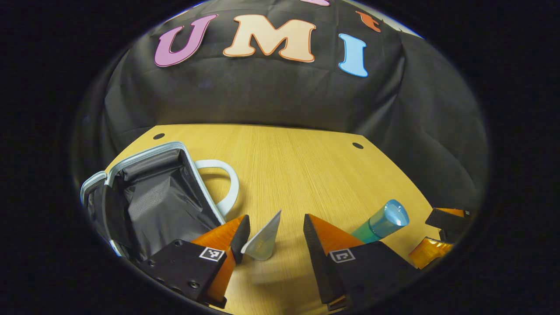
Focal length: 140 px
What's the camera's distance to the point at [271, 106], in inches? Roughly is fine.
About 21 inches from the camera.
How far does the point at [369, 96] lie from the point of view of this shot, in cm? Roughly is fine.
The camera is 53 centimetres from the point at [369, 96].
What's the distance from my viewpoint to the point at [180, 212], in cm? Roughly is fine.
About 19 centimetres.
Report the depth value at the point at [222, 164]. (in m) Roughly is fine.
The depth is 0.26 metres.
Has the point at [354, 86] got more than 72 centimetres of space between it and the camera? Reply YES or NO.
NO
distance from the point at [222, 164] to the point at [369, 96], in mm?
~724 millimetres
